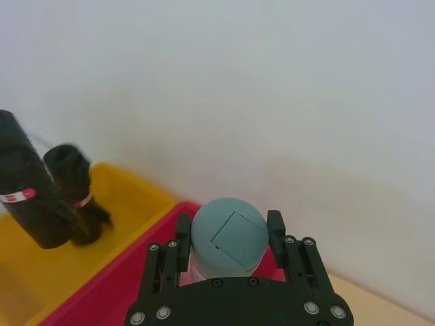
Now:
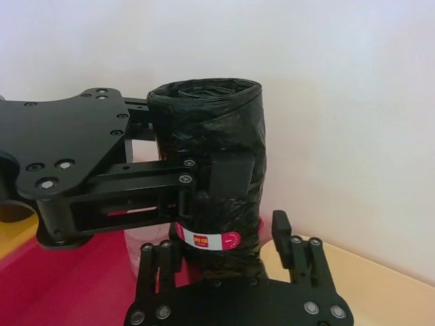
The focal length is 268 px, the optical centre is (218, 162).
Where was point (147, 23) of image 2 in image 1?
[199, 95]
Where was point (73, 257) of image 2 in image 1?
[132, 280]
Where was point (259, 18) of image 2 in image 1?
[292, 103]
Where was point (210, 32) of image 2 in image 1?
[251, 108]
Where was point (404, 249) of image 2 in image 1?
[417, 293]
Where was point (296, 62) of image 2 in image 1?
[321, 137]
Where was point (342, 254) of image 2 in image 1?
[359, 293]
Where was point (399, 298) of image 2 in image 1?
out of view
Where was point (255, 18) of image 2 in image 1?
[288, 103]
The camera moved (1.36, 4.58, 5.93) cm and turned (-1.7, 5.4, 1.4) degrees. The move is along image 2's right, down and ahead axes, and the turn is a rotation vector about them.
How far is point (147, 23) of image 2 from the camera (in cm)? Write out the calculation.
Same point in image 1: (199, 95)
Lens distortion: small
With the camera's turn undone = (199, 95) rotated by (1.7, -5.4, -1.4) degrees = (171, 86)
Disparity in y = 86 - 23 = 63 px
Pixels from centre = 86 - 162 = -76 px
Depth = (focal length * move down - pixels from centre * move ahead) / disparity = (268 * 4.58 - (-76) * 5.93) / 63 = (1227.44 - (-450.68)) / 63 = 1678.12 / 63 = 26.6 cm
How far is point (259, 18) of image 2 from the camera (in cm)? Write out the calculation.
Same point in image 1: (292, 103)
Lens distortion: small
With the camera's turn undone = (292, 103) rotated by (1.7, -5.4, -1.4) degrees = (264, 94)
Disparity in y = 94 - 18 = 76 px
Pixels from centre = 94 - 162 = -68 px
Depth = (focal length * move down - pixels from centre * move ahead) / disparity = (268 * 4.58 - (-68) * 5.93) / 76 = (1227.44 - (-403.24)) / 76 = 1630.68 / 76 = 21.5 cm
